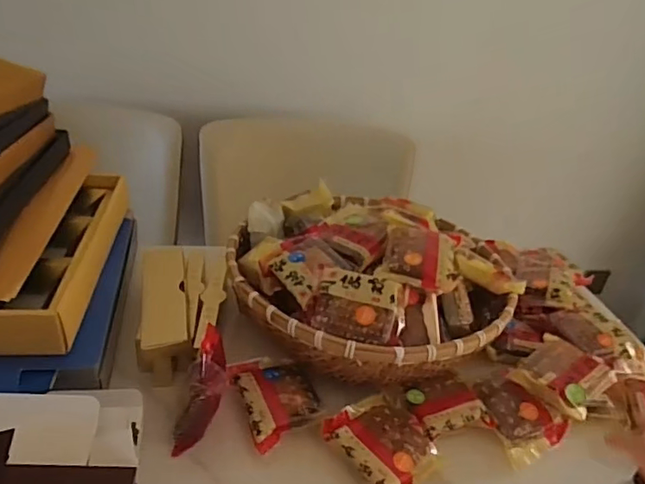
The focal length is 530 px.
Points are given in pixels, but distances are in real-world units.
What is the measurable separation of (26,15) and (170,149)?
16.45 inches

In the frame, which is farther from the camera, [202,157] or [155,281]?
[202,157]

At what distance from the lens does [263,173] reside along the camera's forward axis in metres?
1.13

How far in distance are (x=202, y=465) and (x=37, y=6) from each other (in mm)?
1014

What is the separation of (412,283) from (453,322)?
7.2 cm

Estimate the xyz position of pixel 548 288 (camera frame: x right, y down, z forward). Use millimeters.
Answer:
(305, 62, 719)

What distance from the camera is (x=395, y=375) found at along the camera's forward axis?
0.55 meters

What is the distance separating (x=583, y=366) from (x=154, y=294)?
19.32 inches

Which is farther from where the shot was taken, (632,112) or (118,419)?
(632,112)

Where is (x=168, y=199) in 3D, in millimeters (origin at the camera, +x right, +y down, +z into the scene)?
(-309, -86, 1066)

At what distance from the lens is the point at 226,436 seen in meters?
0.54

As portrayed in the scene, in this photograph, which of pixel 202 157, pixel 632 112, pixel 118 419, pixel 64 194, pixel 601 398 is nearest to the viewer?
pixel 118 419

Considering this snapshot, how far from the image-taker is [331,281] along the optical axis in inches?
22.44

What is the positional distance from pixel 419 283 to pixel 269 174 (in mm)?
639

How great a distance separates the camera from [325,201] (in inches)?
31.35

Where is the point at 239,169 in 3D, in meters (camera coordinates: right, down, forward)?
(-0.172, -0.149, 1.101)

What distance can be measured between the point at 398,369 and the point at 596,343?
0.27 m

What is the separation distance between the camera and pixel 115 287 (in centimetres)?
62.8

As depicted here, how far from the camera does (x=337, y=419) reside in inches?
21.39

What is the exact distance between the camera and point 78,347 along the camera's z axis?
531 millimetres

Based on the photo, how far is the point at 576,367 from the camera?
1.929 feet

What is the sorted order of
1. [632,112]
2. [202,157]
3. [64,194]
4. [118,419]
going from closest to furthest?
[118,419]
[64,194]
[202,157]
[632,112]

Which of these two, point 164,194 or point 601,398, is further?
point 164,194
